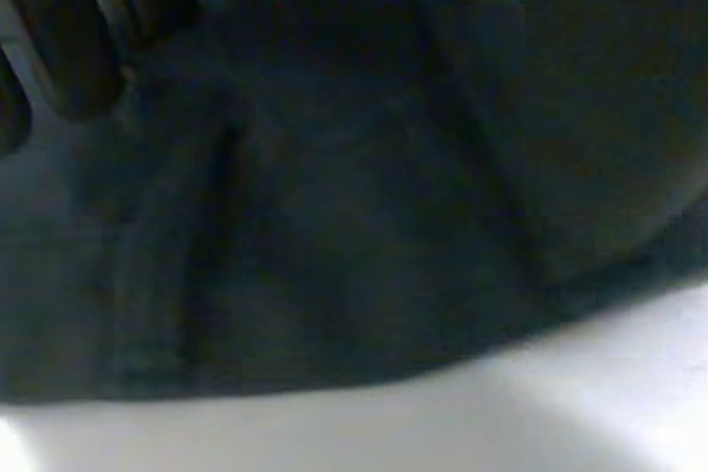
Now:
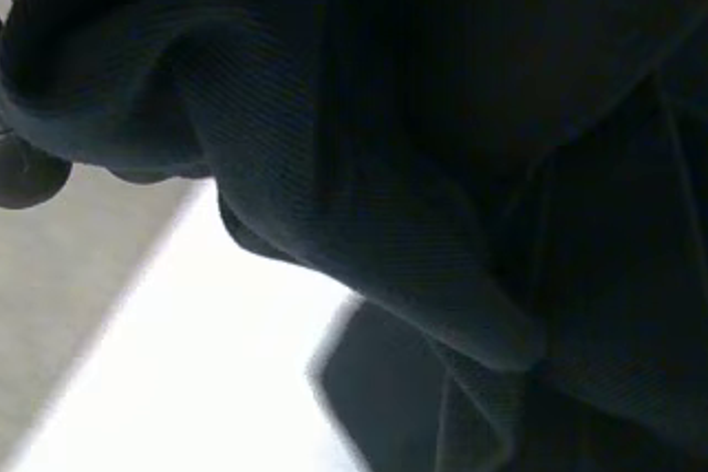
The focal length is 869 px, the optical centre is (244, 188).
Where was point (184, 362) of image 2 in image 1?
out of view
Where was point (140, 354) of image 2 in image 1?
out of view
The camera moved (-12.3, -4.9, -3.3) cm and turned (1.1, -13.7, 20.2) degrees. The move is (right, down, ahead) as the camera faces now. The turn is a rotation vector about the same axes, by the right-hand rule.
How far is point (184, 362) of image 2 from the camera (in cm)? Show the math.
Match in image 1: out of view, so can't triangulate
Depth ≈ 56.1 cm
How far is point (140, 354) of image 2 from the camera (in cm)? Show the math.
Match in image 1: out of view, so can't triangulate
Depth ≈ 60.4 cm
